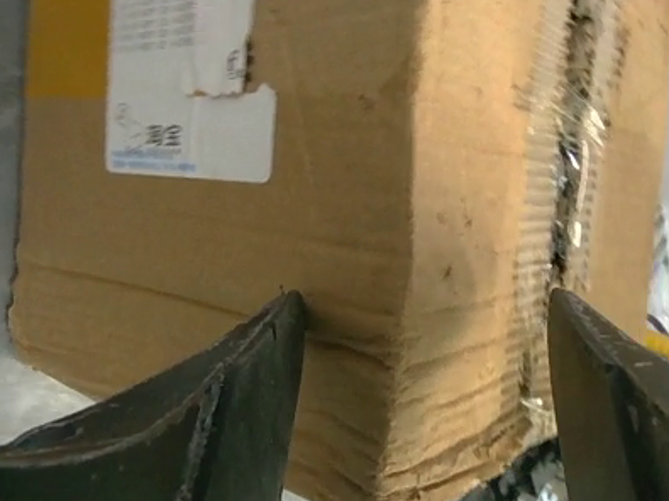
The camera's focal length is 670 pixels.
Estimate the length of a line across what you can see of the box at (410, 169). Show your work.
Physical span ≈ 22.0 cm
Edges: (26, 145), (658, 185)
Apparent span = √((658 − 26)² + (185 − 145)²) = 633 px
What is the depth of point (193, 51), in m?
0.176
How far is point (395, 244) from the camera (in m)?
0.141
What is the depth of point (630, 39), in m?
0.211
